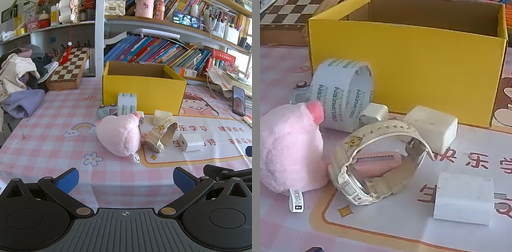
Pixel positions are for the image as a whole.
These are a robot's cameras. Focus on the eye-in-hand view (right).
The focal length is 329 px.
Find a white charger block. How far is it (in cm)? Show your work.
Location: (465, 198)
Edges: (435, 195), (495, 202)
Apparent size = √((495 - 435)² + (202 - 195)²) = 60 px
Actual size ≈ 5.0 cm
Distance = focal length × actual size / apparent size = 329 × 5.0 / 60 = 27.4 cm
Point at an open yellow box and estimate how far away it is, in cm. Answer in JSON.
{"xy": [412, 69], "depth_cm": 36.6}
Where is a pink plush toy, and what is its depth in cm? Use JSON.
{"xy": [287, 152], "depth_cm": 25.4}
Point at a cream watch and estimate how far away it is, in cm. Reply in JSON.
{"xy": [358, 190], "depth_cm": 26.6}
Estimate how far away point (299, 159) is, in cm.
26.1
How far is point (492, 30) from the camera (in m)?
0.508
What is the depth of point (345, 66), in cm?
32.5
